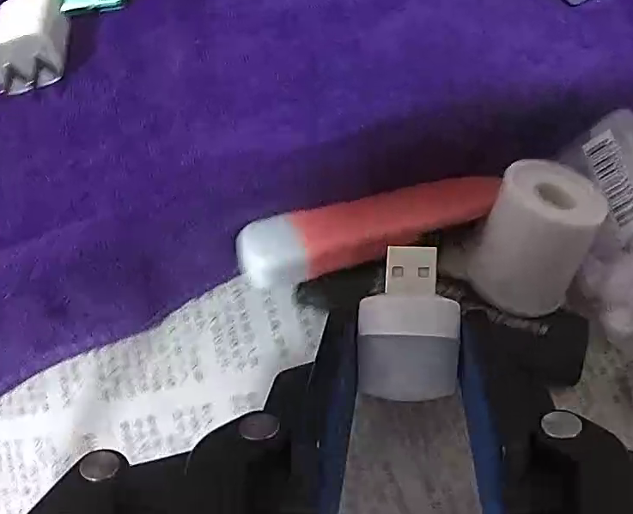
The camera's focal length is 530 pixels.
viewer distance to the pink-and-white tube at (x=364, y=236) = 12.7 cm
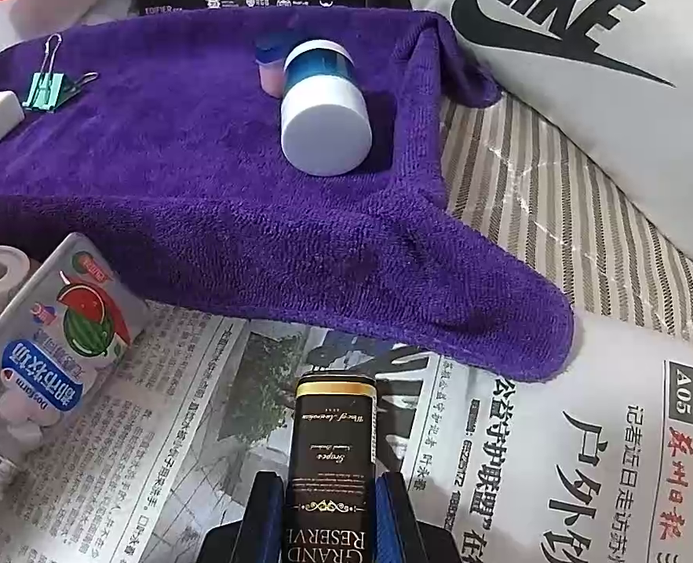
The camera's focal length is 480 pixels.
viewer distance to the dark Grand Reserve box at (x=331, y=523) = 10.1 cm
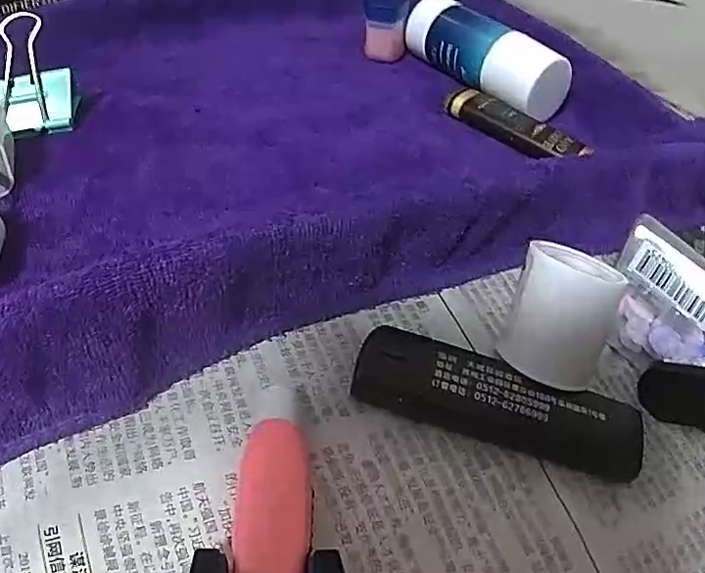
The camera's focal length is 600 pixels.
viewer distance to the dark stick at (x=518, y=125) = 23.6 cm
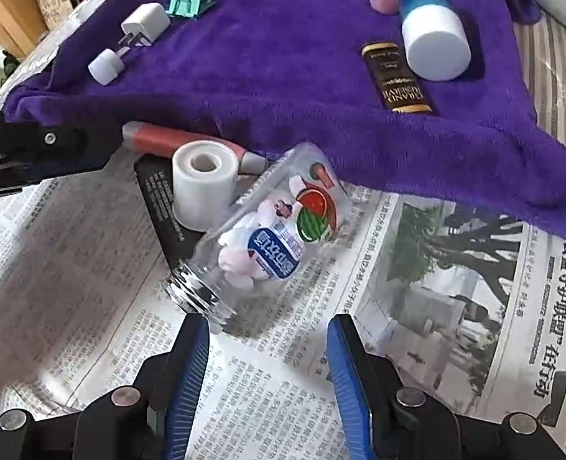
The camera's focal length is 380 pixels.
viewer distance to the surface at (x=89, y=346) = 16.2 cm
